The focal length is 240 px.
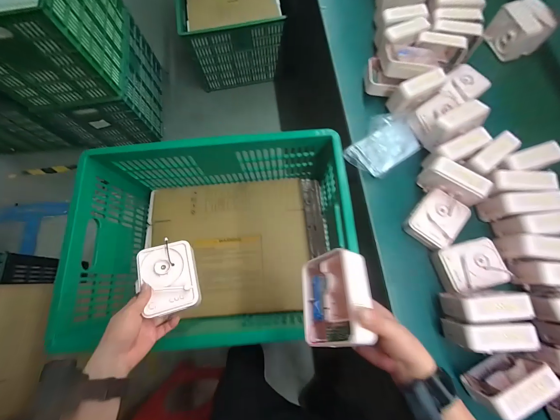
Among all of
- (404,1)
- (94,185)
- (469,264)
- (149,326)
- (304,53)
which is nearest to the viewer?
(149,326)

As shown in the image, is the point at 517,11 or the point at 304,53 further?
the point at 304,53

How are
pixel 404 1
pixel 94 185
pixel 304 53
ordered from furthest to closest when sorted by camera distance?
1. pixel 304 53
2. pixel 404 1
3. pixel 94 185

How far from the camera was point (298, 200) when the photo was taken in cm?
80.3

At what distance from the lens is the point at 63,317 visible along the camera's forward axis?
517mm

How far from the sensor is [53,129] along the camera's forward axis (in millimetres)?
1309

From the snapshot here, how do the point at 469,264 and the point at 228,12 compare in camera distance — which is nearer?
the point at 469,264

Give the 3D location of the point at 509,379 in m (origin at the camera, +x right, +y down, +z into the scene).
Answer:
(0.432, 0.318, 0.456)

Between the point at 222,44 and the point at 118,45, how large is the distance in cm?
51.2

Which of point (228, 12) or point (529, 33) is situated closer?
point (529, 33)

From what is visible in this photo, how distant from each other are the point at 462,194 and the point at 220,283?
65.6 centimetres

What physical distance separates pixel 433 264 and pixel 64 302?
834mm

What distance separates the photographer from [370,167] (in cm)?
64.9

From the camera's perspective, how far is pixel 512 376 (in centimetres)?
45.7

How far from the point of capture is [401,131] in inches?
26.44

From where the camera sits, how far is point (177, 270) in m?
0.456

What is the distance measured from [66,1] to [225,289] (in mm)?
1193

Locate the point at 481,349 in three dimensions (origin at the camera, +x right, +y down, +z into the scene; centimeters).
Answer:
(37.2, 25.7, 44.7)

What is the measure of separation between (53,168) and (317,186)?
173.6 centimetres

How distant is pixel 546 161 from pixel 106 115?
1.681m

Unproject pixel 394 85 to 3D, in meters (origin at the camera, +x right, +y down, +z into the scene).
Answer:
(0.301, -0.327, 0.638)

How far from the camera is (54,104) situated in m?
1.127

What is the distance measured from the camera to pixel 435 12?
673 millimetres
